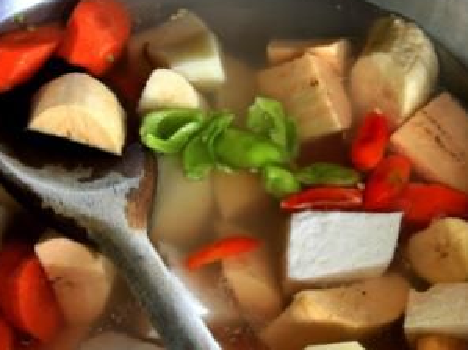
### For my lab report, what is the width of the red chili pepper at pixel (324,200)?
0.008 m

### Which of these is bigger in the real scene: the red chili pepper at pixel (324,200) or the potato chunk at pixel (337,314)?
The potato chunk

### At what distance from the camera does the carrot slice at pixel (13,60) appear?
0.609 m

